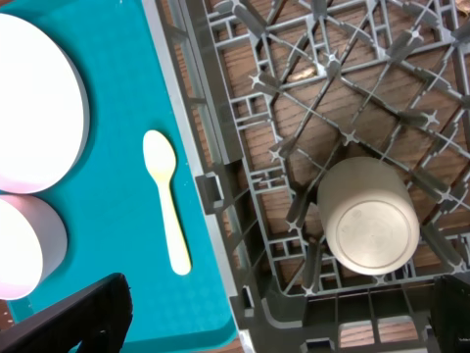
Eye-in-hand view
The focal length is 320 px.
Because of the cup @ (x=371, y=226), which side of the frame is the risky lane, right or left?
Right.

If the gripper visits the yellow spoon @ (x=160, y=158) and then comes home, is the homeward part of the trip rightward as seen from the wrist camera?
Yes.

Measuring x from the photo's centre, increasing to the right, is the yellow spoon @ (x=160, y=158)'s horizontal error positive or negative?
Negative.

